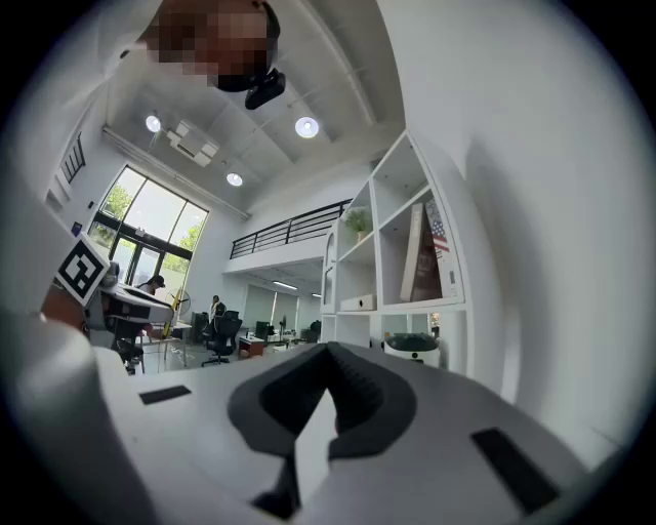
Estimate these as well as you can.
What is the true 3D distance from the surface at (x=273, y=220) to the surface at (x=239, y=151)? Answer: 278 cm.
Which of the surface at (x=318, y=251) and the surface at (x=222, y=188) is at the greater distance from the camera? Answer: The surface at (x=222, y=188).
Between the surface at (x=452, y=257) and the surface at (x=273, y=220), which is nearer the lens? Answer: The surface at (x=452, y=257).
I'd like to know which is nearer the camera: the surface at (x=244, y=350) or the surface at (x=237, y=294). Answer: The surface at (x=244, y=350).
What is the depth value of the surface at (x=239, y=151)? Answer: 405 cm.
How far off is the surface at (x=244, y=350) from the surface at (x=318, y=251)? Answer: 314 cm.
